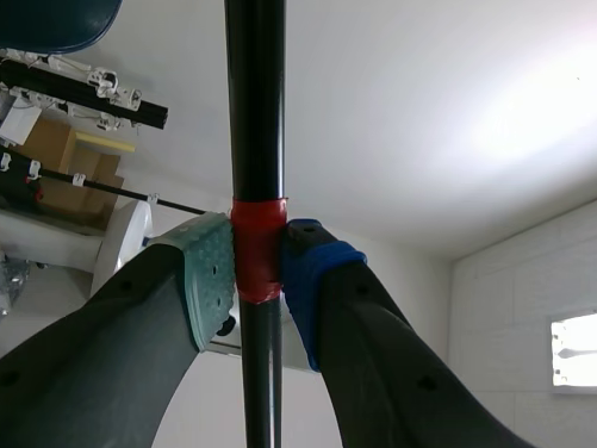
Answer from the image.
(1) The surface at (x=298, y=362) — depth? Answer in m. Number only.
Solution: 2.594
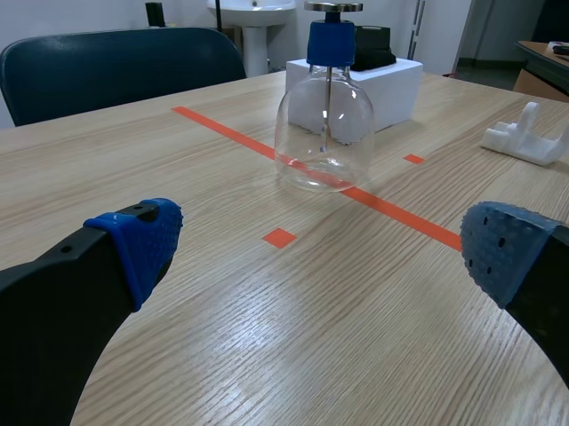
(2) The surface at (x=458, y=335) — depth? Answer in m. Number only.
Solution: 0.221
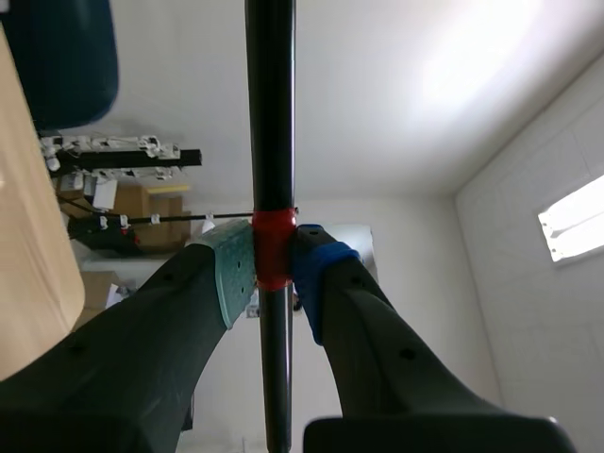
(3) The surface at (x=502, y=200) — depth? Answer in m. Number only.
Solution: 2.353
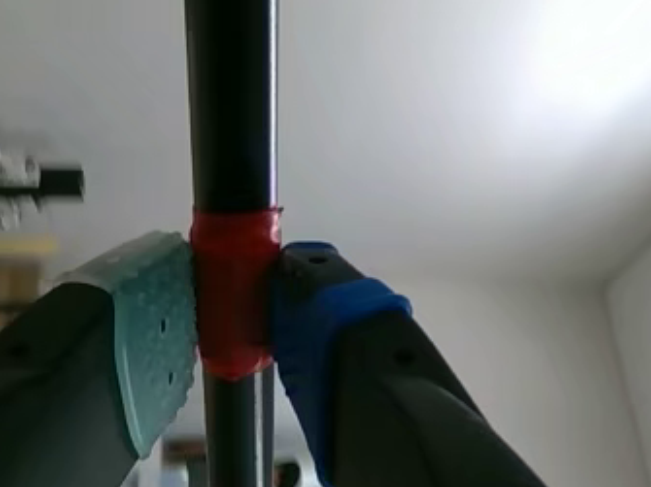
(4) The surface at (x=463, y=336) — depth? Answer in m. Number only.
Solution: 2.813
